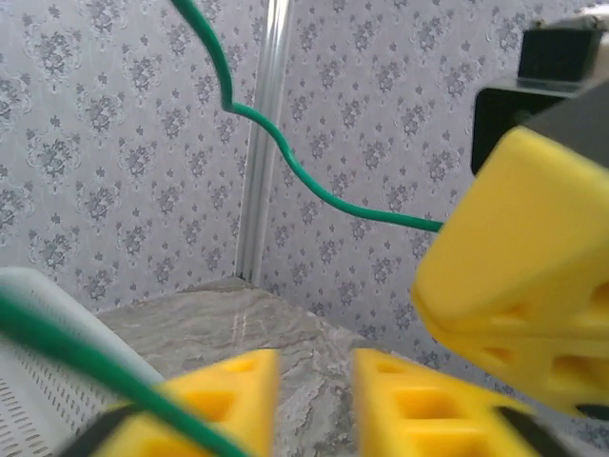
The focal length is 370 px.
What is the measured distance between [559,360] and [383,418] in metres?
0.04

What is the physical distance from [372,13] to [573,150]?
0.66m

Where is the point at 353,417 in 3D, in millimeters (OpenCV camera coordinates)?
(51, 217, 427)

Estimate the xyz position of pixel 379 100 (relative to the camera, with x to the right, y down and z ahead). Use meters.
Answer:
(0.118, -0.217, 0.630)

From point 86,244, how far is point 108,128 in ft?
0.57

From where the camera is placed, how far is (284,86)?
73.9 centimetres

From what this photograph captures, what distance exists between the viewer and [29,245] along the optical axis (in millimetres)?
488

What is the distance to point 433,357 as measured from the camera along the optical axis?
0.62 m

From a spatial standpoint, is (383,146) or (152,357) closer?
(152,357)

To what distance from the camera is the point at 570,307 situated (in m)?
0.06

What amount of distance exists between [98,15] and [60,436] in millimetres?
494

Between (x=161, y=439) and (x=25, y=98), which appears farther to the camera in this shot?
(x=25, y=98)

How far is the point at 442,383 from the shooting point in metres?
0.07

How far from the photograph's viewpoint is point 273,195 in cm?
78.5

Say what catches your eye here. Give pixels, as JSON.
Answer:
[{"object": "green cable", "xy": [304, 176]}]

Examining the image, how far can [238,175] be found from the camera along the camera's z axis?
762mm

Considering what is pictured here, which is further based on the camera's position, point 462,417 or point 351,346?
point 351,346

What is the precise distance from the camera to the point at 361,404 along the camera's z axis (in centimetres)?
8.4
